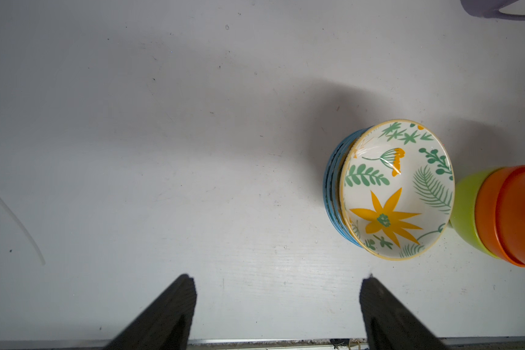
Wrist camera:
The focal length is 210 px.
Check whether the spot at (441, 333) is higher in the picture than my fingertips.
no

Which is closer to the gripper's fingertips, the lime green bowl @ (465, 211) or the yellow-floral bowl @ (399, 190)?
yellow-floral bowl

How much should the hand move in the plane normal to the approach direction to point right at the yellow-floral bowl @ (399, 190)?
0.137 m to the right, then 0.038 m down

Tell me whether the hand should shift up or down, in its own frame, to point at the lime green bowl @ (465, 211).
down

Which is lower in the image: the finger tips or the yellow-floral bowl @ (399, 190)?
the finger tips

